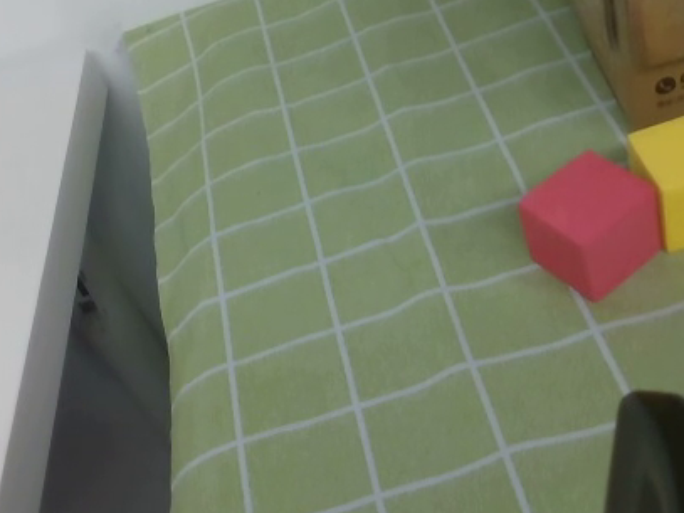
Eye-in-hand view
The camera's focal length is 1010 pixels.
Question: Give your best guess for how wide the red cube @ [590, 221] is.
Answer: Approx. 57 millimetres.

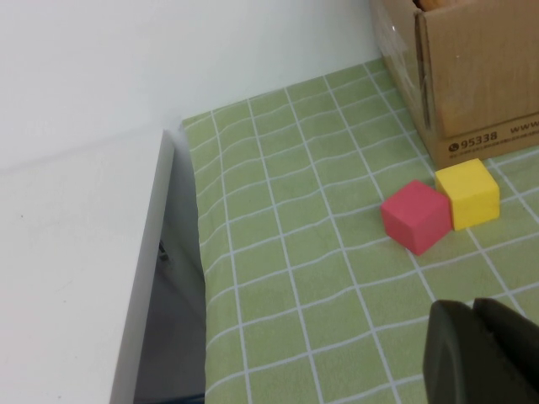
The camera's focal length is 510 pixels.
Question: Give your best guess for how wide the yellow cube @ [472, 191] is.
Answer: Approx. 38 millimetres.

